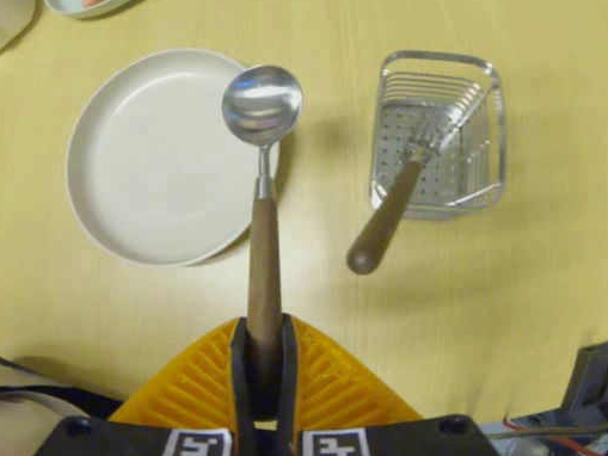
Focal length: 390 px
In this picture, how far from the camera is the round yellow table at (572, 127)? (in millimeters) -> 286
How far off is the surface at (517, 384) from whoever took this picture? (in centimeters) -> 28.2
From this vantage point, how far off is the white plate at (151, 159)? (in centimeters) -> 33.2
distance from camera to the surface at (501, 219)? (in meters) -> 0.294
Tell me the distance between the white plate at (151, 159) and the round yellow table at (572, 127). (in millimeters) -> 392
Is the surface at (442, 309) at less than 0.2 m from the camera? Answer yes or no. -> no
